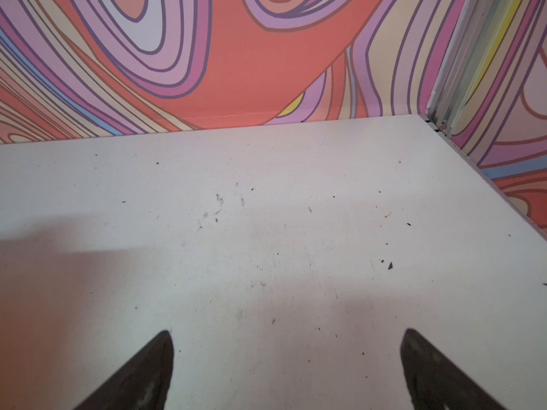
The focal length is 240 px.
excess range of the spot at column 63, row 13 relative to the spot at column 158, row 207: 0.05 m
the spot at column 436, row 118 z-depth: 0.40 m
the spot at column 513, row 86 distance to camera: 0.29 m
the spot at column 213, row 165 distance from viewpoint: 0.32 m
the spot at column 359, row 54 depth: 0.36 m
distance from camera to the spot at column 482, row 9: 0.30 m
